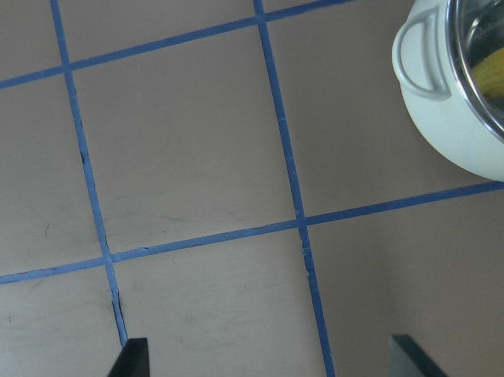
Still short of the lid near (474, 30) after the jaws advance 20cm straight ahead? Return a boolean.
True
Where does the lid near (474, 30) lie vertically with respect to the gripper's line of approach, according to the wrist camera? (Unit: centimeters) Round it.
Up: 21cm
The lid near (474, 30), relative to the gripper: left side or right side?
Right
